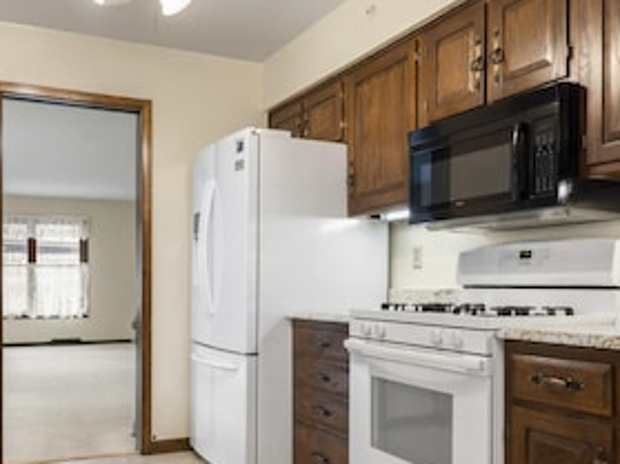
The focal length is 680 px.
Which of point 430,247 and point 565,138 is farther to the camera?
point 430,247

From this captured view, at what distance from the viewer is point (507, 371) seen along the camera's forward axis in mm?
2020

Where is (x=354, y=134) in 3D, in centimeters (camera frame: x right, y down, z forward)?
(21, -48, 348)

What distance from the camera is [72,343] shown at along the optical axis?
1022cm

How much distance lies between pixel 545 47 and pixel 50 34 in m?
2.65

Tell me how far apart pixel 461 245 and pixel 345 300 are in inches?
27.0

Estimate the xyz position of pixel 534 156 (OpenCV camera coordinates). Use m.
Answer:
(0.73, -0.24, 2.31)

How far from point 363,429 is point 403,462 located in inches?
10.8

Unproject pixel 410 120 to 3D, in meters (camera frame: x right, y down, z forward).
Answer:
(0.43, -0.48, 3.06)

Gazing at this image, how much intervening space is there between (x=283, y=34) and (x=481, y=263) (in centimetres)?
184

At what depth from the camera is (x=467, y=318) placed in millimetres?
2097

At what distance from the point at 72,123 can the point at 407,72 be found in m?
3.62

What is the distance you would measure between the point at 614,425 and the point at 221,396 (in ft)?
6.97

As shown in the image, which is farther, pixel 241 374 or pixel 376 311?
pixel 241 374

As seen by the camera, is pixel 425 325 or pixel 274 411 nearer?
pixel 425 325

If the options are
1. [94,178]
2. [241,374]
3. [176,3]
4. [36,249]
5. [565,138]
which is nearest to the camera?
[565,138]

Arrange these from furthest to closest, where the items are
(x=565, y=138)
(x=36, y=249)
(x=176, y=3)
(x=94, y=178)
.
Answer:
(x=36, y=249) > (x=94, y=178) > (x=176, y=3) > (x=565, y=138)

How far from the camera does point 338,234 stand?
11.4ft

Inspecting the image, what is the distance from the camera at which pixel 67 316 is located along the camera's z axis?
10.3m

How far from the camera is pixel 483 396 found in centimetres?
202

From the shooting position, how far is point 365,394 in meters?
2.58

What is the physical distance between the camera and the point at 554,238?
8.57 ft

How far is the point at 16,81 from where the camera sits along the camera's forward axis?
363cm
